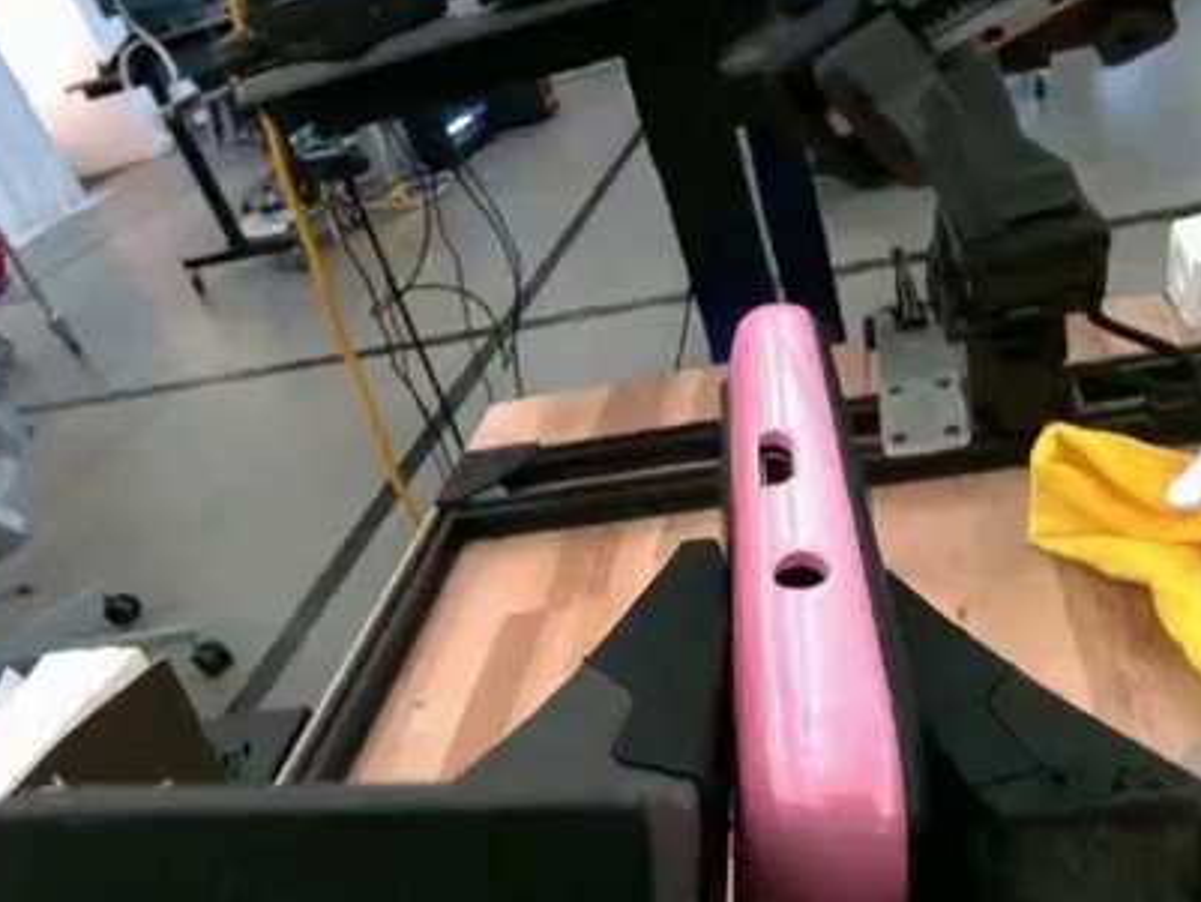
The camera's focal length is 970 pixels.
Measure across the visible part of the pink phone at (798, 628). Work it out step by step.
Real span ≈ 1.2 cm
Opposite edges: (734, 630), (889, 626)
Span in the image = √((889 - 734)² + (630 - 626)²) = 155 px
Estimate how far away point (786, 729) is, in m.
0.066
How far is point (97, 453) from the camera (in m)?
2.815
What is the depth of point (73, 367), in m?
3.589
